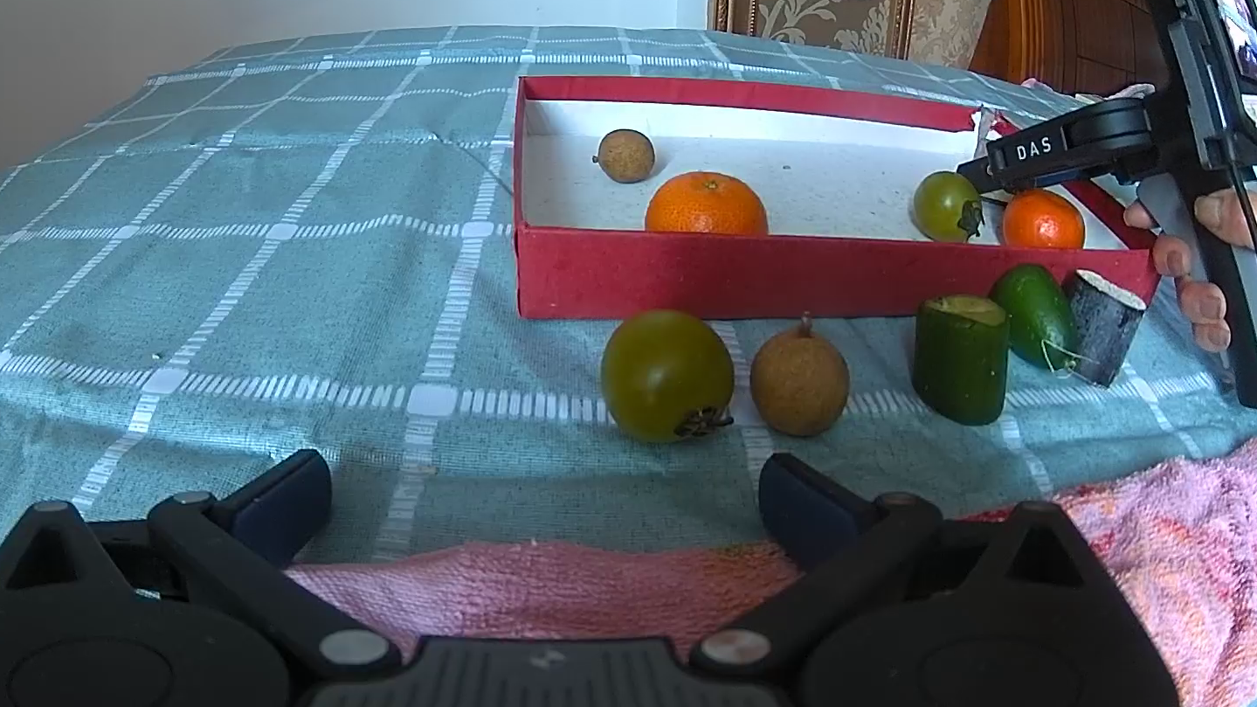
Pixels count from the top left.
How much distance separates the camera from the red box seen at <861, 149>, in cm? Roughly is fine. About 36 cm
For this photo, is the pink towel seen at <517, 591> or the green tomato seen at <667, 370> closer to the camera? The pink towel
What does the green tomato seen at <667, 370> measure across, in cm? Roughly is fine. About 3 cm
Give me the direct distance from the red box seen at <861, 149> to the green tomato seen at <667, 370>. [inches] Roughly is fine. About 11 in
